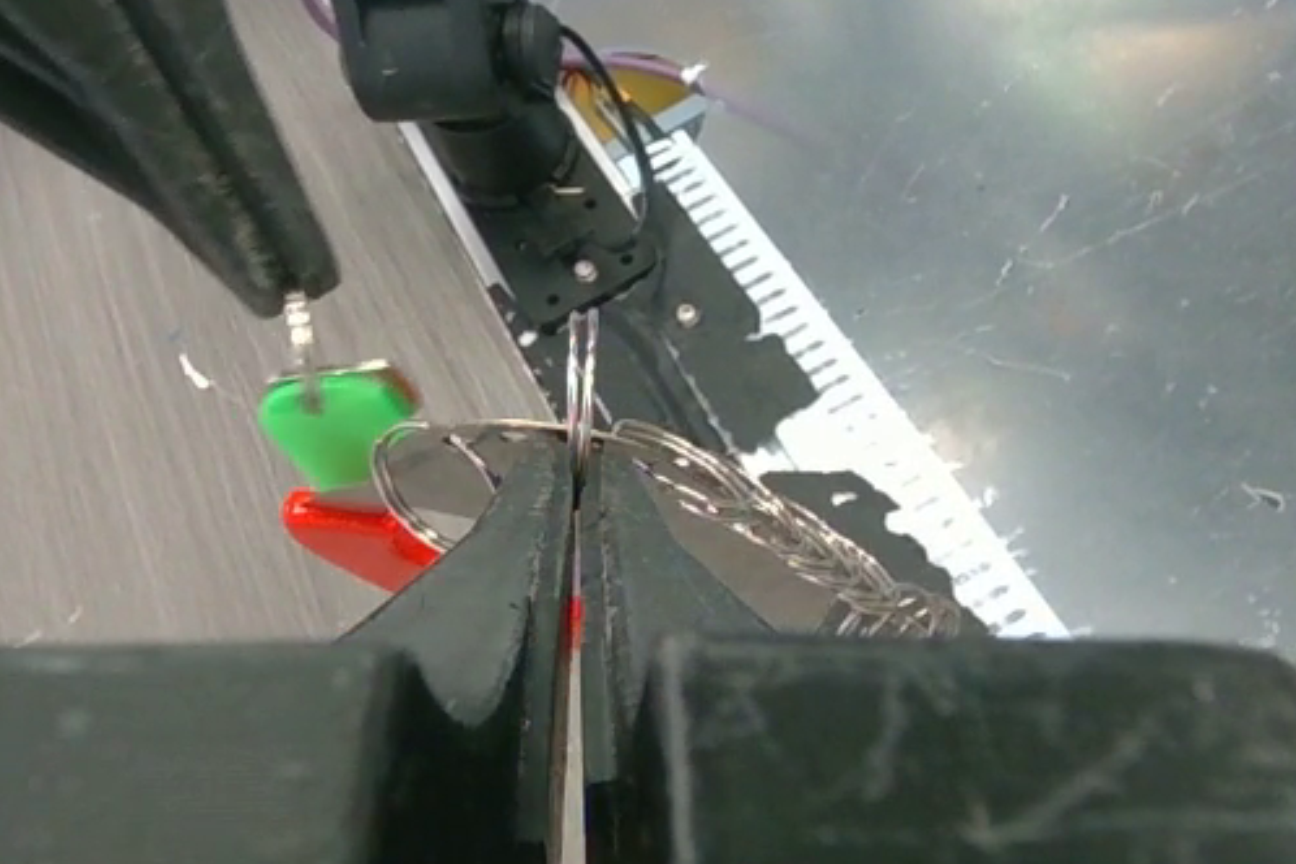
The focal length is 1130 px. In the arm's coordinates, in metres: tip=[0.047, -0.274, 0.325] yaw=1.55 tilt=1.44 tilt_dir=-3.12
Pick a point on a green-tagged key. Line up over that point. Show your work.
Green-tagged key: at (334, 412)
Going straight down, the gripper lands at: (797, 838)
Offset right in the image: about -0.040 m
Offset up in the image: about 0.020 m
Image right, in the arm's axes = (cos(yaw), sin(yaw)) = (cos(1.55), sin(1.55)) = (0.021, 1.000)
Image up, in the arm's axes = (-sin(yaw), cos(yaw)) = (-1.000, 0.021)
Move = offset right * image right + offset up * image up = -0.040 * (0.021, 1.000) + 0.020 * (-1.000, 0.021) = (-0.021, -0.040) m
Target = tip + move = (0.047, -0.274) + (-0.021, -0.040) = (0.026, -0.314) m
Distance to move = sqrt((-0.021)^2 + (-0.040)^2) = 0.045 m
Lined up before moving (within 0.02 m)? 0.045 >= 0.02, so no
